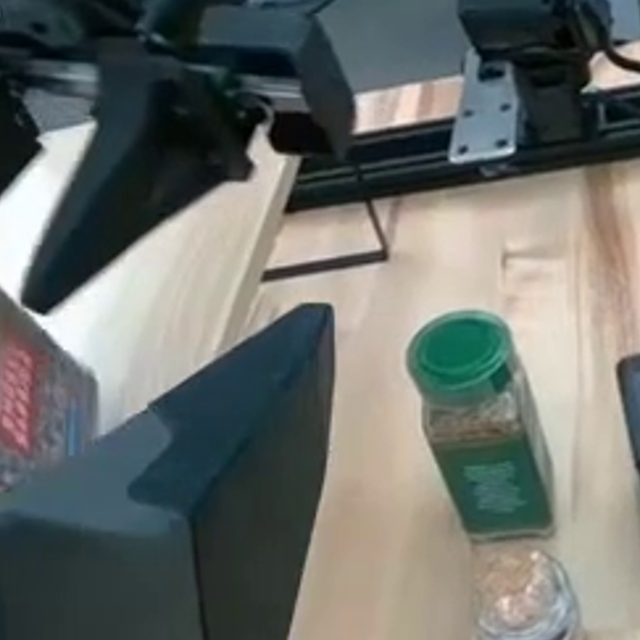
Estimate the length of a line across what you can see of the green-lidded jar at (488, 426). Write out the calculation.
True size ≈ 4.5 cm
Edges: (430, 443), (534, 414)
Apparent size = √((534 − 430)² + (443 − 414)²) = 108 px
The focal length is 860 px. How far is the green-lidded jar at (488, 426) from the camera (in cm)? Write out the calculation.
Depth = focal length × true size ÷ apparent size = 860 × 4.5 ÷ 108 = 35.8 cm
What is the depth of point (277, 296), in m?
0.607
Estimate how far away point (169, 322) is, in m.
0.354
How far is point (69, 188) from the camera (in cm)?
24.5
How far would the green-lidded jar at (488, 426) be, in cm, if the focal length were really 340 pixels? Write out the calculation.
Depth = focal length × true size ÷ apparent size = 340 × 4.5 ÷ 108 = 14.2 cm
